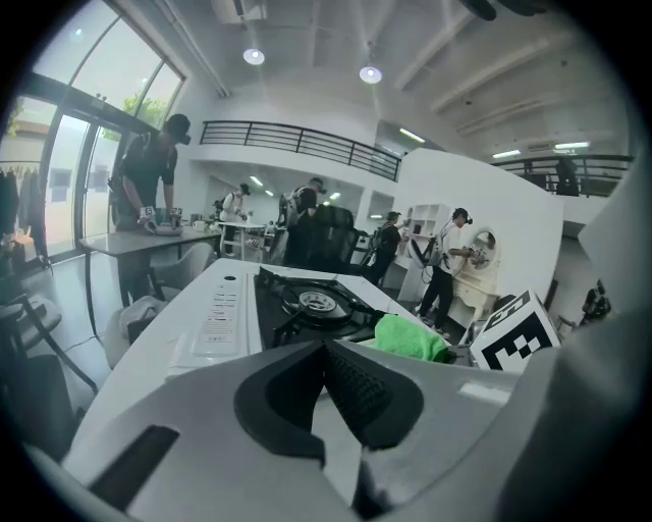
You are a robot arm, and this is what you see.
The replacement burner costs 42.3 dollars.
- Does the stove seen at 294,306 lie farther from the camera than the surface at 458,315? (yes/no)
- No.
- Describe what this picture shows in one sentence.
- A gripper is held over a white table with a gas stove, a green cloth and a cube with a black-and-white marker on it, while several people wearing headgear stand at other workstations in a bright, high-ceilinged room.
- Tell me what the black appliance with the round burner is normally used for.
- It is normally used for cooking or heating food.
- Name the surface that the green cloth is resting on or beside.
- It is on a white table.
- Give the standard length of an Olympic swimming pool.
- An Olympic swimming pool is 50 metres long.
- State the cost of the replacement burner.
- The replacement burner costs 42.3 dollars.
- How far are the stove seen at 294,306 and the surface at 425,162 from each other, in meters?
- 4.29 m.
